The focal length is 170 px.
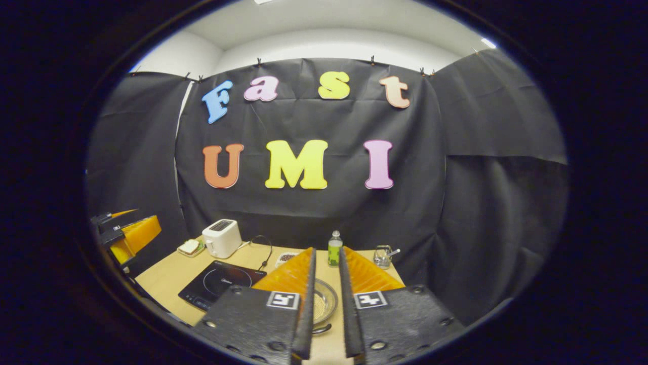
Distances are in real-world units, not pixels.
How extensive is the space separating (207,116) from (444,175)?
5.240ft

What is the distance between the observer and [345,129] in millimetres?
858

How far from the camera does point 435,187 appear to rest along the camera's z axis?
0.85m

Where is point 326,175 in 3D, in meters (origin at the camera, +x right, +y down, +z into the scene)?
(0.004, -0.069, 0.889)

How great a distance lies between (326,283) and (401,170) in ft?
2.53

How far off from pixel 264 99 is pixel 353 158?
0.71 metres

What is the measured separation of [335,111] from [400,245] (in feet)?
3.37

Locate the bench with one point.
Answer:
(162,274)

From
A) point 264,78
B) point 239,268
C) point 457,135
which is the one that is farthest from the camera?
point 264,78

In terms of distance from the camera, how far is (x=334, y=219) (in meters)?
0.91

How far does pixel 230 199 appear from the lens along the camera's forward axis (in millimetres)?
882

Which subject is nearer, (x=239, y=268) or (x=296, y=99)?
(x=239, y=268)

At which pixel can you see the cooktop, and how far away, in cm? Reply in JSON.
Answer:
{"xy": [220, 281], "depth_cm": 39.9}

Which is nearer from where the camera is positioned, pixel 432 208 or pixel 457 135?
pixel 457 135

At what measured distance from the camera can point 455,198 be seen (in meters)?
0.73

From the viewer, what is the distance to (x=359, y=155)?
2.849 feet

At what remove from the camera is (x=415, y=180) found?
86.5 cm

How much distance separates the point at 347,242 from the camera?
0.94 meters

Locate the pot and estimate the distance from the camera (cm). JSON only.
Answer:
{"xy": [324, 304], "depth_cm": 42.9}

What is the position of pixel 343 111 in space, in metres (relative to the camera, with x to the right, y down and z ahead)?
(0.106, -0.490, 0.843)
